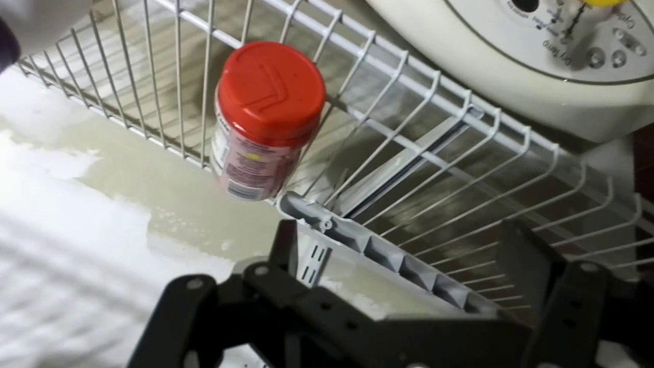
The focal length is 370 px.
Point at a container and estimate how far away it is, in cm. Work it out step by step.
Position in the image: (265, 122)
Endpoints: (216, 109), (315, 135)
Apparent span = sqrt((315 - 216)**2 + (135 - 109)**2) = 102 px
Real span ~ 6.4 cm
Distance = focal length * real span / apparent span = 370 * 6.4 / 102 = 23.2 cm
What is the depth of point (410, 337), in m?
0.081
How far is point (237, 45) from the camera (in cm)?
26.9
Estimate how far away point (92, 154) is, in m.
0.469
